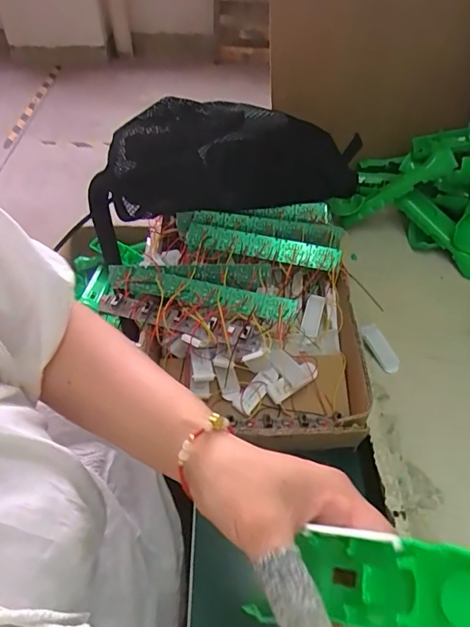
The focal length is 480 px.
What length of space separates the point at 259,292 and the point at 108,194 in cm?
17.4

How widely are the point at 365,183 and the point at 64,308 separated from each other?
0.467m

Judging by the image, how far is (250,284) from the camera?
1.525ft

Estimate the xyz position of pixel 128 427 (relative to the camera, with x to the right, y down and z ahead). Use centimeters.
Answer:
(-6.7, 7.2, 30.1)

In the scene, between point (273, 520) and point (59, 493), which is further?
point (59, 493)

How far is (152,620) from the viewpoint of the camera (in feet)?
1.346

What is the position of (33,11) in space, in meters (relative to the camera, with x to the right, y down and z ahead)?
(-0.497, -0.743, 1.175)

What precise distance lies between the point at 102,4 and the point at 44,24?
0.158 meters

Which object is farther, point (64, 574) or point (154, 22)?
point (154, 22)

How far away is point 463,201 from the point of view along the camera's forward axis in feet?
1.887

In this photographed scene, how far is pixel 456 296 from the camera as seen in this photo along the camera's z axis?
22.05 inches

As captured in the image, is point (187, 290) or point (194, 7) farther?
point (194, 7)

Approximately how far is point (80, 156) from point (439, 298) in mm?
1129

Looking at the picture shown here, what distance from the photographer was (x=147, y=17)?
124.3 centimetres

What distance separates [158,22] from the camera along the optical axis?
4.107ft

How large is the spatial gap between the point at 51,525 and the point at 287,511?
124mm

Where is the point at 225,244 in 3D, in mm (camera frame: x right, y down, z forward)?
(-10, -70, 489)

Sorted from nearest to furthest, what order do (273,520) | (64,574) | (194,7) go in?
(273,520)
(64,574)
(194,7)

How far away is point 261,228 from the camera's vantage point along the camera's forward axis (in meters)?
0.495

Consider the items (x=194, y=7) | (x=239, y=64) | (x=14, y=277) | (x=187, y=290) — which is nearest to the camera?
(x=14, y=277)

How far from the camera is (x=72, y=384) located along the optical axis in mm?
314

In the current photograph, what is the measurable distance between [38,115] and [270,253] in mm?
1175

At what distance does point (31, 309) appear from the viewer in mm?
297
